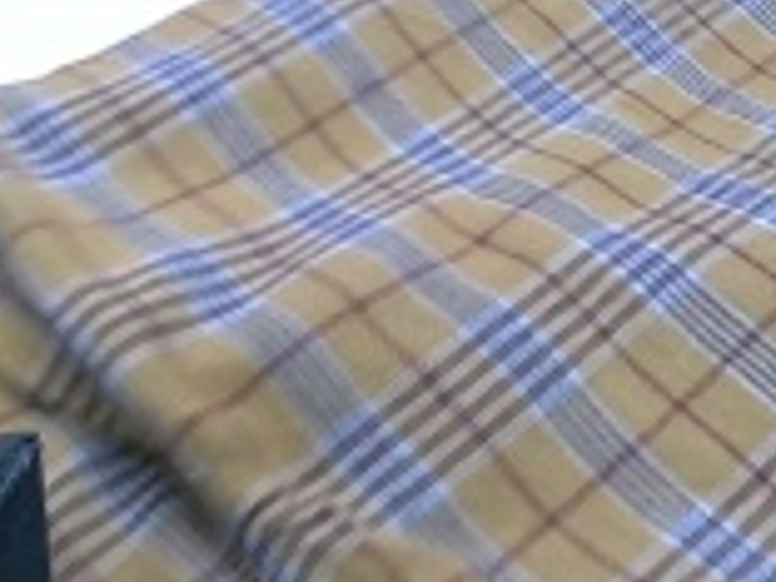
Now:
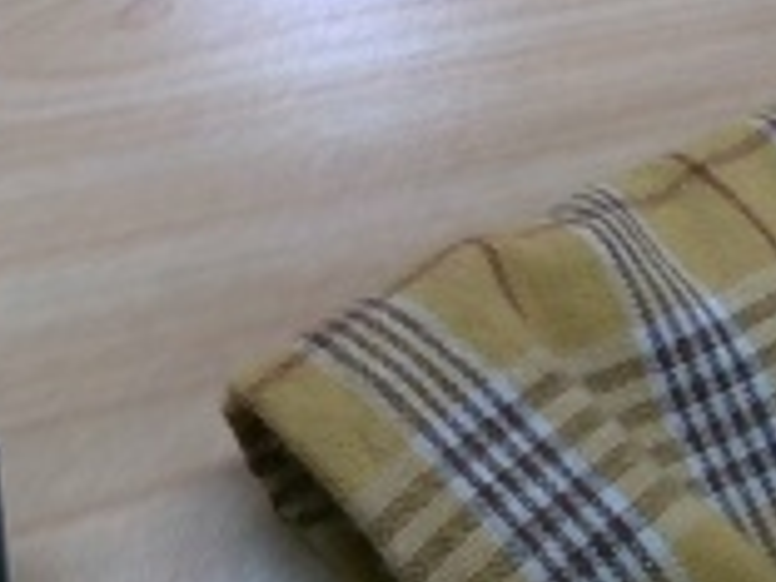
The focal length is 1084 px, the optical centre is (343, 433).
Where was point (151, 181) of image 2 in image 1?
out of view
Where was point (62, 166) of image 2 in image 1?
out of view
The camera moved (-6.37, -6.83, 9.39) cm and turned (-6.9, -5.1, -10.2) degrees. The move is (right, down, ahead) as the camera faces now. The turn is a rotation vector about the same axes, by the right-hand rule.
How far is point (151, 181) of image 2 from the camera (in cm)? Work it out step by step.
In image 1: out of view, so can't triangulate
Depth by eye ≈ 13.1 cm
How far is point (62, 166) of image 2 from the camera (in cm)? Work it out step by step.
In image 1: out of view, so can't triangulate
Depth by eye ≈ 13.2 cm
